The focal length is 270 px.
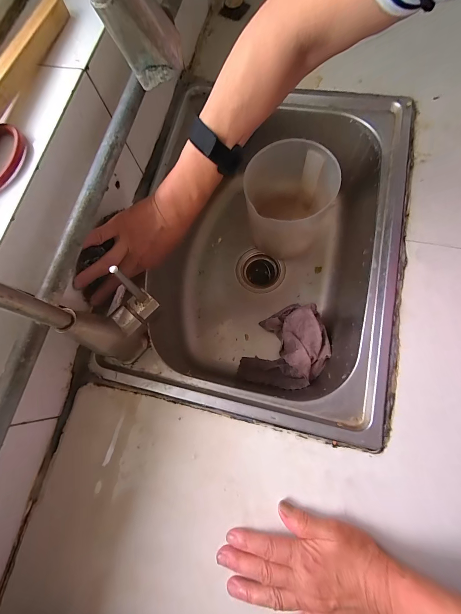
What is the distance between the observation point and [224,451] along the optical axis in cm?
34.3

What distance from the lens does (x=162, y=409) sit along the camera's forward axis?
36.0 cm

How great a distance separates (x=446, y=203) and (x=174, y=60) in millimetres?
456

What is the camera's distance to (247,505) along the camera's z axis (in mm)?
323

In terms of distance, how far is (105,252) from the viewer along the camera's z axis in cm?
33.8

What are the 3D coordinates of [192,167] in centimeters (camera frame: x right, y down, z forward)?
(-4.3, -16.0, 30.4)

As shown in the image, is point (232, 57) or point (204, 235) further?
point (204, 235)

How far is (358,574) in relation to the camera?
0.879 ft

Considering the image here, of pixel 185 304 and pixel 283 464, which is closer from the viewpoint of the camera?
pixel 283 464

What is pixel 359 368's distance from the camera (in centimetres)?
35.3

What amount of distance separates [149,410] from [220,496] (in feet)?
0.457

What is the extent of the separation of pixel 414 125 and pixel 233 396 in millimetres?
530

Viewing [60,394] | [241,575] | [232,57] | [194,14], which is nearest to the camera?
[232,57]

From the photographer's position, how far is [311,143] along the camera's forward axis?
0.476 metres

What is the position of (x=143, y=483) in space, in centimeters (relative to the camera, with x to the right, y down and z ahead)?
(-11.3, 23.0, 34.7)

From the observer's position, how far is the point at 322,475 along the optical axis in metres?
0.327

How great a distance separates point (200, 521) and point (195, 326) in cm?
33.3

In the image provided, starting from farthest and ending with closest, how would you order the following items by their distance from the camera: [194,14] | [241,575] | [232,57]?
[194,14], [241,575], [232,57]

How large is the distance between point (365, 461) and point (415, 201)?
0.379 metres

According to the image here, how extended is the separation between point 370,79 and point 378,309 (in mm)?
414

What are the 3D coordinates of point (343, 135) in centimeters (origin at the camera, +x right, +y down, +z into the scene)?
(21.6, -32.7, 50.7)

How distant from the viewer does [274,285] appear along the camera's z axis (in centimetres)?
59.4
